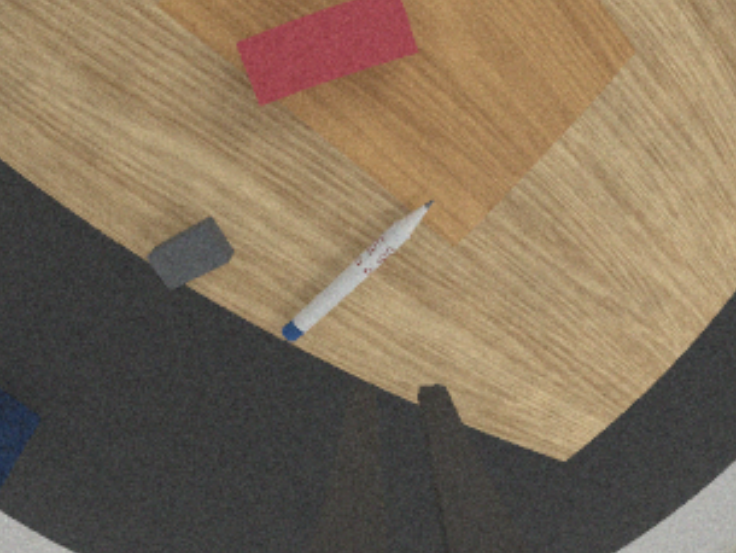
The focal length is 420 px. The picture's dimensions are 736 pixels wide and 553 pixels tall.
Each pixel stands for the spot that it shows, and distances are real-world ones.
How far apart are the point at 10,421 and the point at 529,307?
7.692ft

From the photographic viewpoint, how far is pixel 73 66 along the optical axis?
212 mm

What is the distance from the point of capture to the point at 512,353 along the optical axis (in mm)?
357

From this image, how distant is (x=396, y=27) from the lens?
201 mm

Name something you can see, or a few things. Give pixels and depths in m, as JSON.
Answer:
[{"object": "marker", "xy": [353, 274], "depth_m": 0.289}, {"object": "block", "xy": [326, 44], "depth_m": 0.203}]

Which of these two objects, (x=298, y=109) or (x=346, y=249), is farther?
(x=346, y=249)

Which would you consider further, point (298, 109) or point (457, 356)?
point (457, 356)

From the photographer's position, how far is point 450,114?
251 millimetres

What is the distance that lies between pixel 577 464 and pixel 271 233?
2.426 metres

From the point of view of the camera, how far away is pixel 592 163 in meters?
0.273

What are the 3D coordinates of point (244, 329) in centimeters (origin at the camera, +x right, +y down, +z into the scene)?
(-41.7, 18.7, 140.1)

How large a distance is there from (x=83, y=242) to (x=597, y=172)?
4.784ft

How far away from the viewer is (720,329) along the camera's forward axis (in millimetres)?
1650

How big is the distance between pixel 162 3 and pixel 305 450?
181.9 cm

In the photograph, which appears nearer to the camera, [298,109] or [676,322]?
[298,109]

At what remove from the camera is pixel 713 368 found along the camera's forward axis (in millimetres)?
1802

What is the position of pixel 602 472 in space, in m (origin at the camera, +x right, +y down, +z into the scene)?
(1.417, 1.228, 2.145)

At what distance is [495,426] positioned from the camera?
1.339 ft
